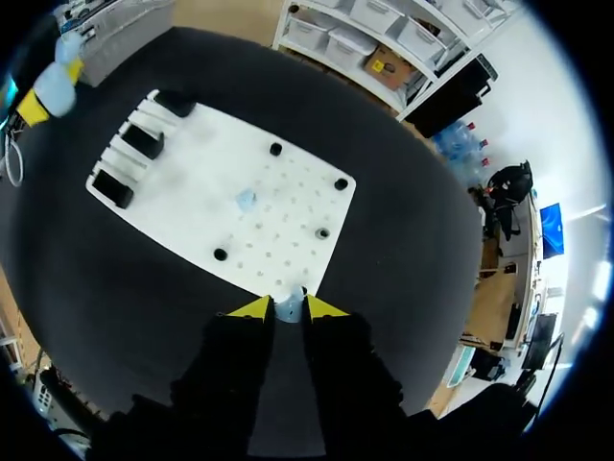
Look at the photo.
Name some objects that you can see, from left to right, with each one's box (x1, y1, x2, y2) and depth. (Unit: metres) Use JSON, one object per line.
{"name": "white pegboard", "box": [86, 91, 356, 302], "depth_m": 0.188}
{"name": "white shelf", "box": [279, 36, 406, 112], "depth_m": 1.206}
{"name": "cardboard box", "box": [365, 45, 415, 90], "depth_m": 1.041}

